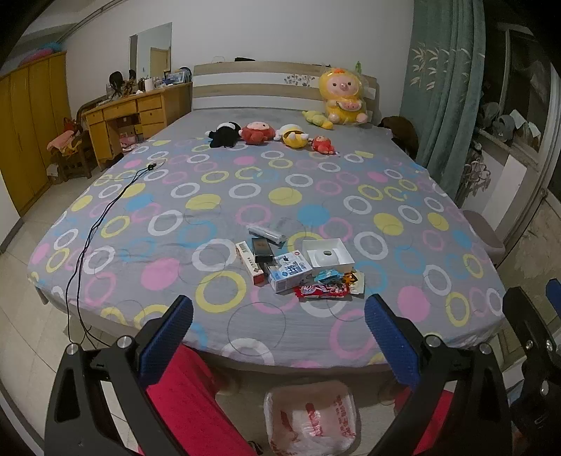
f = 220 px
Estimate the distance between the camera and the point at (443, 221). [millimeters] about 671 mm
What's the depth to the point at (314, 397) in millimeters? about 576 mm
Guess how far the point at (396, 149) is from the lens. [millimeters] about 1244 mm
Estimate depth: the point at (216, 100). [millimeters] about 1743 mm
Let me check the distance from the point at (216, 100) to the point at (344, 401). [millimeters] about 2342 mm
